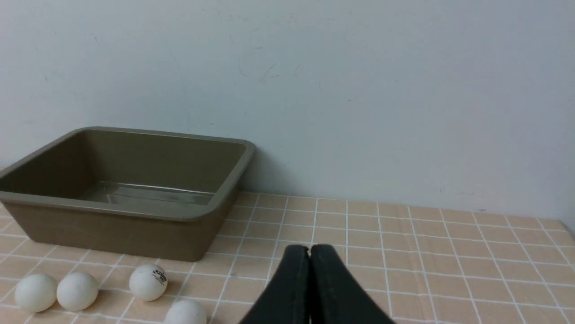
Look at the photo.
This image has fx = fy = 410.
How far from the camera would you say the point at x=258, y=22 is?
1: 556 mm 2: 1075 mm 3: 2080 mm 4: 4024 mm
1: 556 mm
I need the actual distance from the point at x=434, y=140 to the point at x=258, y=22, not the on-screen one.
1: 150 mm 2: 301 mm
2: 301 mm
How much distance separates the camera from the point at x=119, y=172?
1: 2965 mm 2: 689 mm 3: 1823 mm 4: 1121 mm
2: 689 mm
